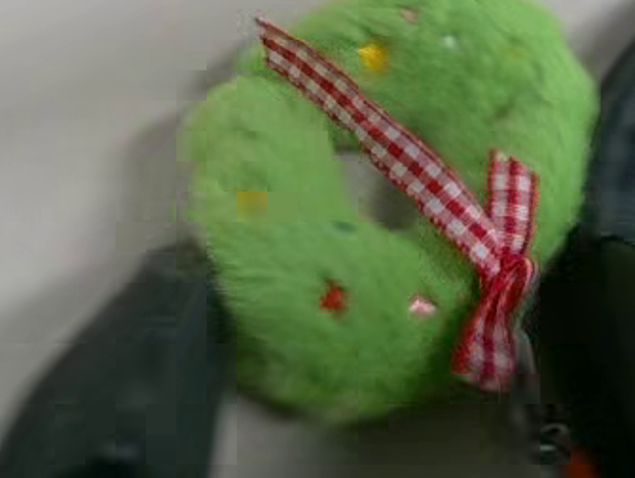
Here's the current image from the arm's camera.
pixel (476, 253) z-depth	9.0 cm
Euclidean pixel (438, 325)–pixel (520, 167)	2.3 cm
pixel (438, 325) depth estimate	9.0 cm
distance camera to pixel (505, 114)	9.8 cm
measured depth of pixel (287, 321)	9.0 cm
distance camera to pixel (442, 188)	9.3 cm
